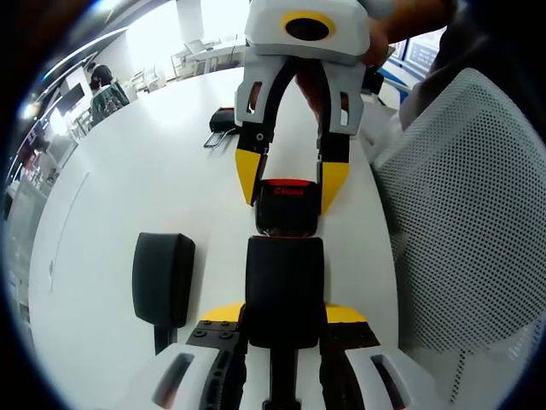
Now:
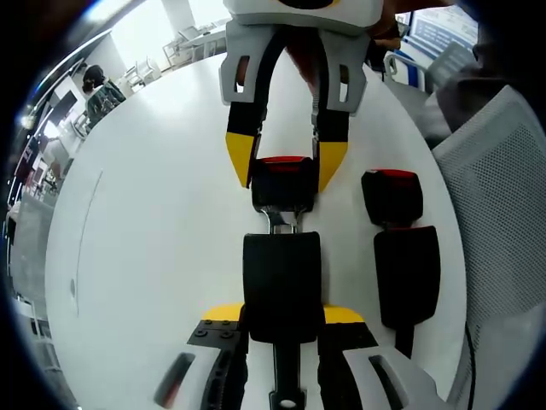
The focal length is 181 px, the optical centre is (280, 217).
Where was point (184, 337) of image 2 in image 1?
[108, 307]
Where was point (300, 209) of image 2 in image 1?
moved
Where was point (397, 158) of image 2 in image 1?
hidden
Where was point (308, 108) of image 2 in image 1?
hidden
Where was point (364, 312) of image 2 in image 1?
hidden
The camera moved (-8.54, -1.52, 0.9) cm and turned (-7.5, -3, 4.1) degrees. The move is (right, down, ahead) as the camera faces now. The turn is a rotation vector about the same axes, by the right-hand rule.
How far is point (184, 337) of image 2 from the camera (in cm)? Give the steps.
Same point in image 1: (108, 307)
Lens distortion: too large to triangulate
Estimated depth ≈ 12.2 cm
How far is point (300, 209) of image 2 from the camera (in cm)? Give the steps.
Same point in image 1: it moved, so can't triangulate
Estimated depth ≈ 14.2 cm
